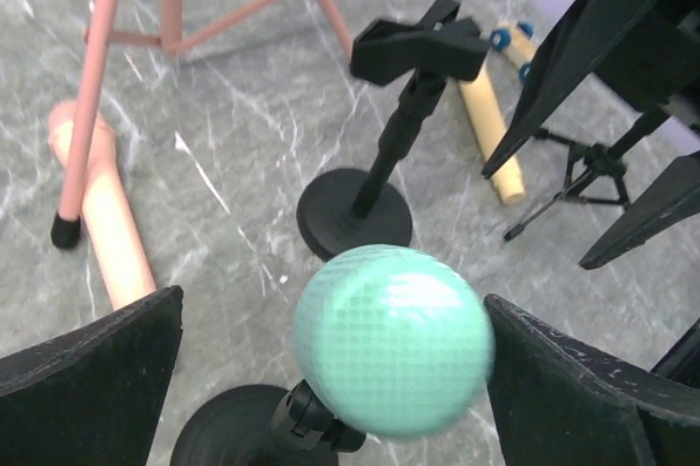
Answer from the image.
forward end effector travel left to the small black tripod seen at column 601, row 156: 302 millimeters.
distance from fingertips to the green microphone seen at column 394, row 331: 41 millimeters.
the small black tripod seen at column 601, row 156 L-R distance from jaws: Right by 252 millimeters.
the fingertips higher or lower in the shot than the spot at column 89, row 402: Higher.
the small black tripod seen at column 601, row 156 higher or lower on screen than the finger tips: Higher.
